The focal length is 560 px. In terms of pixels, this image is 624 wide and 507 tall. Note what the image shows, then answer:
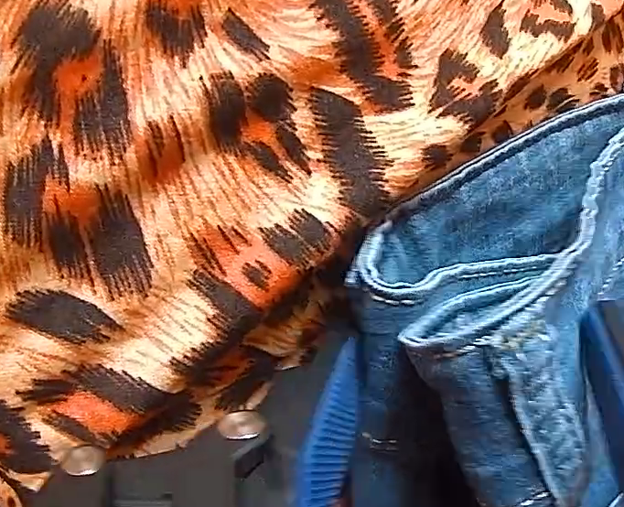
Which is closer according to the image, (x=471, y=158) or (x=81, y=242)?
(x=81, y=242)

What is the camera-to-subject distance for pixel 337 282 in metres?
0.105

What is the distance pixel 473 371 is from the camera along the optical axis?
8.8 centimetres

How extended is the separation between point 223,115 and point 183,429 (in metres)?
0.054

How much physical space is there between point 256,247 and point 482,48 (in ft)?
0.196

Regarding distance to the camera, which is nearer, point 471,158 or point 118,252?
point 118,252

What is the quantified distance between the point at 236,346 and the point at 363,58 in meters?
0.054

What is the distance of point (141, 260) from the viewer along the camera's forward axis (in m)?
0.082

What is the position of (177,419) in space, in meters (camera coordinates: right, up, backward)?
(-0.025, -0.029, -0.095)

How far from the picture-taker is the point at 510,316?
0.289ft

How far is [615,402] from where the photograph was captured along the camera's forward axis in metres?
0.083

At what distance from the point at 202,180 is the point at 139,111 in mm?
15

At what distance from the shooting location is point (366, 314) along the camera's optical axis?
100 mm

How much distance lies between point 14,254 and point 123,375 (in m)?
0.024

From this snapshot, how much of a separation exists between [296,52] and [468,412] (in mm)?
66

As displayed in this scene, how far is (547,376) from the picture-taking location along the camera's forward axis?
0.297ft

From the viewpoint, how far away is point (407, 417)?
107 millimetres

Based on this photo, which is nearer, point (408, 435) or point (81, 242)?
point (81, 242)

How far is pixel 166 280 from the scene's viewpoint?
0.084m

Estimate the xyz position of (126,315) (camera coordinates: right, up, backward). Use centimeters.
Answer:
(-2.9, -1.0, -8.2)

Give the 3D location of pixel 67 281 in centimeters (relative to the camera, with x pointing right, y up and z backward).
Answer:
(-3.6, -0.5, -7.7)
